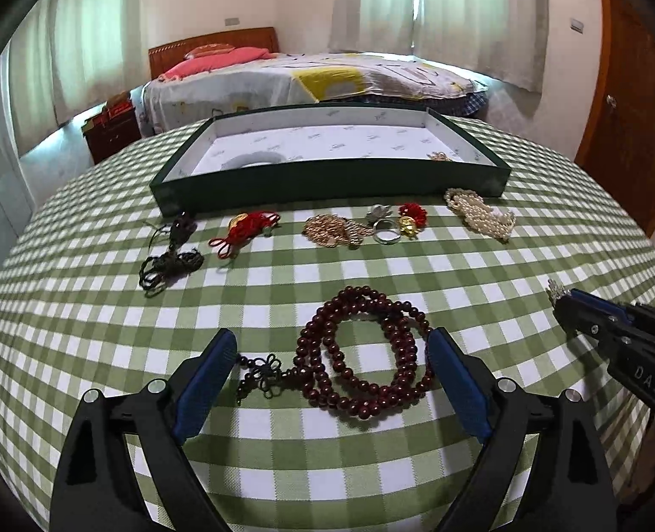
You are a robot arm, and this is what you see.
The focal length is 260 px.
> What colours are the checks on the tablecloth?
The checks on the tablecloth are green and white.
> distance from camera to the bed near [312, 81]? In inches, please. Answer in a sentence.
Measured from the camera, the bed near [312, 81] is 19.4 inches away.
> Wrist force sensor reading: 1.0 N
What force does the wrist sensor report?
The wrist sensor reports a force of 1.0 N.
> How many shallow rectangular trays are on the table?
There is one shallow rectangular tray on the table.
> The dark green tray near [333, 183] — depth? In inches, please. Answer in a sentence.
Seen from the camera, the dark green tray near [333, 183] lies at a depth of 7.8 inches.
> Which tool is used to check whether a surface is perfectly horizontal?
A spirit level.
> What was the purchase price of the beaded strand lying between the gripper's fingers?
The photo cannot show its price.
